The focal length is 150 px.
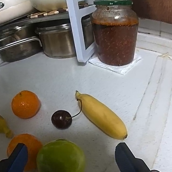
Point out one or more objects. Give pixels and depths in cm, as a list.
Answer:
- big green apple [61, 164]: 11.4 cm
- orange [31, 147]: 14.2 cm

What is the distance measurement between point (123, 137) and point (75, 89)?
0.448 ft

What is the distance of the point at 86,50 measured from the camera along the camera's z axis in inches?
12.75

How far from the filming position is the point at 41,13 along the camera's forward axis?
0.307 m

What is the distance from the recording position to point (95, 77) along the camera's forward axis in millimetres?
297

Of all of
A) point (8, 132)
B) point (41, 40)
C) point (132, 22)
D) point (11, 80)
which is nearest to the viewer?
point (8, 132)

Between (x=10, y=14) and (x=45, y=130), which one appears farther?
(x=10, y=14)

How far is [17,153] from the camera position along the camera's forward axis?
8.8cm

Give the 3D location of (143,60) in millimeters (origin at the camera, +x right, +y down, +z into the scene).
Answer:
(144, -66, 342)

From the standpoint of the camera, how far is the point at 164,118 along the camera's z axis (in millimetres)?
196

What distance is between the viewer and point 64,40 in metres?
0.355

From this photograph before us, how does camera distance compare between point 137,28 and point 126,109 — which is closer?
point 126,109

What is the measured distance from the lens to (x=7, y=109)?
0.245m

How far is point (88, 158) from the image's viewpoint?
0.524 feet

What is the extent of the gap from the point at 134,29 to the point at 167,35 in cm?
15.3

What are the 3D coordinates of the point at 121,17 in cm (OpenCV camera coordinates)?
(7.2, -13.7, 25.7)

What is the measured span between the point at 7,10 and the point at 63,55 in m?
0.227

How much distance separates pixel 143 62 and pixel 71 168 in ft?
0.986
